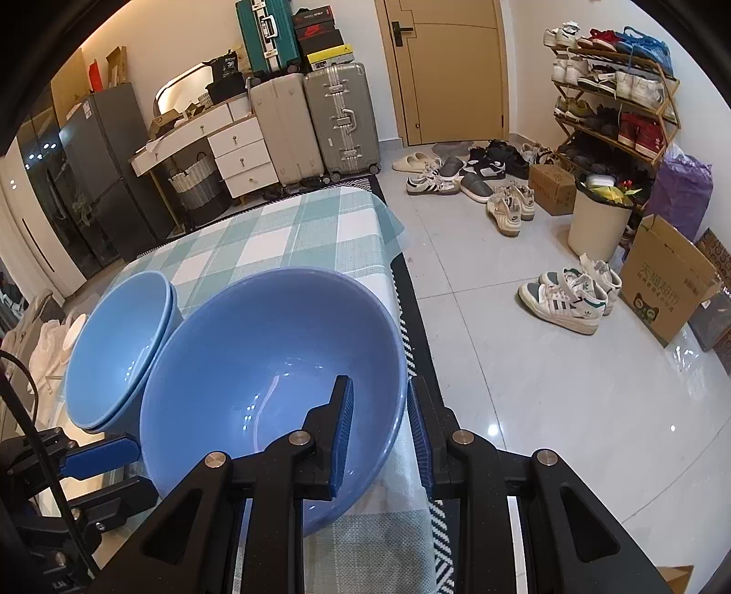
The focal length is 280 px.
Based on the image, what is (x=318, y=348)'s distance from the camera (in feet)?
0.706

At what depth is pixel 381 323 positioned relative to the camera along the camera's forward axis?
169 mm

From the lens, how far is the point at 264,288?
8.26 inches

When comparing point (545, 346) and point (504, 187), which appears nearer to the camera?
point (545, 346)

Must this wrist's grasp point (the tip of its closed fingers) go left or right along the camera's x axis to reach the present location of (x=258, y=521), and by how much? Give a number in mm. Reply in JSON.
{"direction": "left", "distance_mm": 28}

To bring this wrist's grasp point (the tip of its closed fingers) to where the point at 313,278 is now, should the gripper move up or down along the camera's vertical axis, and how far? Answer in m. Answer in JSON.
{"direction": "up", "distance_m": 0.063}

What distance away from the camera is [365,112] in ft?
4.687

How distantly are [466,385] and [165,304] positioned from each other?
0.733 m

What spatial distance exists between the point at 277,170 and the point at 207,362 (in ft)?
6.183

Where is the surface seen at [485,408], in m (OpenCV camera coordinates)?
(0.291, 0.255, 0.689)

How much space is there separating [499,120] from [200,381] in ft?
9.189

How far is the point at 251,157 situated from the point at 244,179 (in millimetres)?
183

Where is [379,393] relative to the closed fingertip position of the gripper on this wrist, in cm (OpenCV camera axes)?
(0.0, 1.0, 3.2)

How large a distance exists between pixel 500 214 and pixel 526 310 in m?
0.532

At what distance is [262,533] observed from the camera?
4.3cm

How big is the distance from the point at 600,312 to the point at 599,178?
0.535 m

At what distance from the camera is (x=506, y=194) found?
1.155 m

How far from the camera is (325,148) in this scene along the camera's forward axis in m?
1.597

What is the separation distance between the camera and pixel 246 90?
4.067 ft

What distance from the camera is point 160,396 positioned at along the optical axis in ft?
0.503

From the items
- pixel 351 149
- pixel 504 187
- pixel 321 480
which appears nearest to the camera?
pixel 321 480

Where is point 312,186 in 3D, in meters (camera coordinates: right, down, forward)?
(-0.454, -0.885, 1.759)

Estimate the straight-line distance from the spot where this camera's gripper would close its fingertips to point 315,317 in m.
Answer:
0.100

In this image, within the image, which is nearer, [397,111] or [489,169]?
[489,169]

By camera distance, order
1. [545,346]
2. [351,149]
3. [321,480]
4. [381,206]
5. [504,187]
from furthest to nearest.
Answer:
[351,149]
[504,187]
[545,346]
[381,206]
[321,480]

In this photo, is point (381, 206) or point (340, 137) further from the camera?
point (340, 137)

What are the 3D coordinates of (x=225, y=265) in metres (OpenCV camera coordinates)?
(-0.255, -0.082, 0.414)
